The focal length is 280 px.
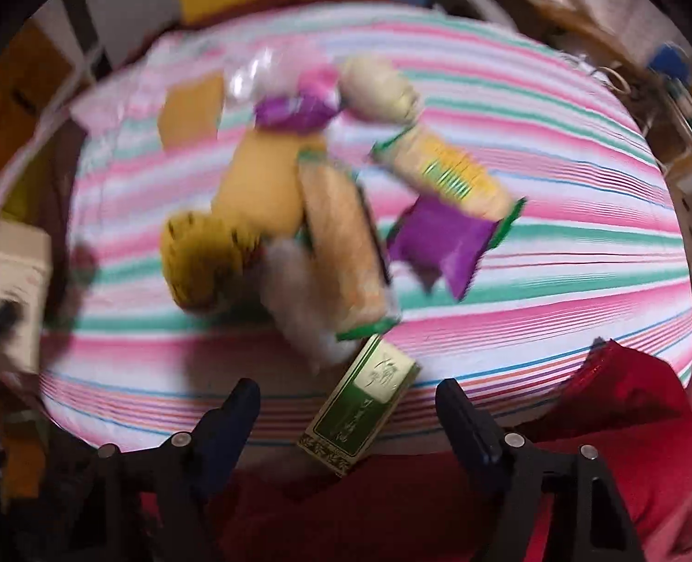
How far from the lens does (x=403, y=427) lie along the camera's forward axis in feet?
0.521

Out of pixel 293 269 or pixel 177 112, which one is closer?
pixel 293 269

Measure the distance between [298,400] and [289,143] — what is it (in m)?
0.166

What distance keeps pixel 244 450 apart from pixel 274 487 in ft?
0.108

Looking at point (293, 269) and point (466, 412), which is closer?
point (466, 412)

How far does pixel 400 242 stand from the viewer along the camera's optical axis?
161 millimetres

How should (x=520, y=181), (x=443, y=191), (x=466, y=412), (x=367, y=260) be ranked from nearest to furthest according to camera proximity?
(x=466, y=412) < (x=367, y=260) < (x=443, y=191) < (x=520, y=181)

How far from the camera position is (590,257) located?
18.0 cm

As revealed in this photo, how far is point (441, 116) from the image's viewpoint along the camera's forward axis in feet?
0.698

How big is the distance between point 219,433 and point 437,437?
0.460ft

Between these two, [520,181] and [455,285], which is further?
[520,181]

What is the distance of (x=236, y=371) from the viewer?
17.1 cm

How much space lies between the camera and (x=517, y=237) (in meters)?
0.185

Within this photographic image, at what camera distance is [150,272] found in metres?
0.190

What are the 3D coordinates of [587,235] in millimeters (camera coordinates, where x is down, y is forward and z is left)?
(-47, 184, -216)

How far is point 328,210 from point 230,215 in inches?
2.32

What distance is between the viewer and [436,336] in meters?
0.171

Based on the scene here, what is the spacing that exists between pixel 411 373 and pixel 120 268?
247 millimetres

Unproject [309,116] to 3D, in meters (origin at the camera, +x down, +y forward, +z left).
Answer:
(-0.107, 0.160, 0.024)

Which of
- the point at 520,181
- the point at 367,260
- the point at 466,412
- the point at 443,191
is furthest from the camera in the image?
the point at 520,181

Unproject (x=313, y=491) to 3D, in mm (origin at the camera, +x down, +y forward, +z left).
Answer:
(140, 150, 22)

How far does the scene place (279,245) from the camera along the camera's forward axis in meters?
0.157

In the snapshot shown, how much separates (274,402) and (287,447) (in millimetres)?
32
